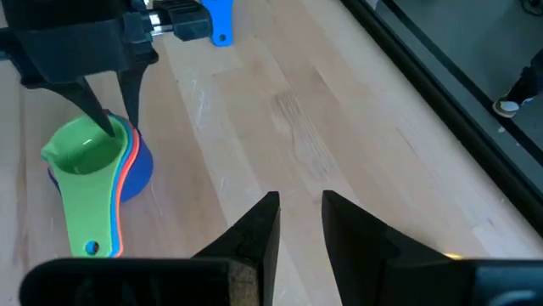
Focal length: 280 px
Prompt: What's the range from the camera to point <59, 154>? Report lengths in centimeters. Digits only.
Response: 25.5

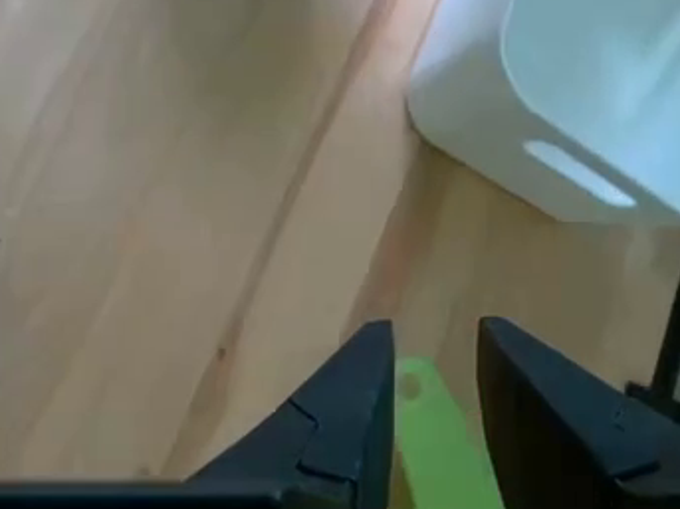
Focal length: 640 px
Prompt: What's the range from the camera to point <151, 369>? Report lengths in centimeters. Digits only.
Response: 24.4

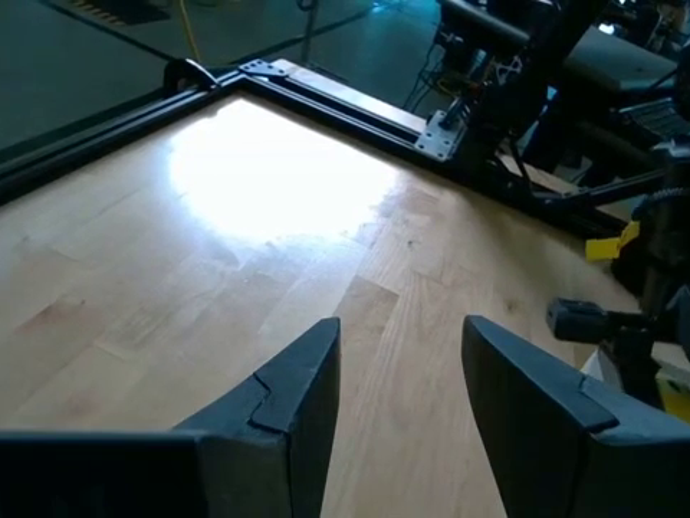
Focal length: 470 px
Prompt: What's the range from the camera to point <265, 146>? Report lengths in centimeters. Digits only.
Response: 61.6

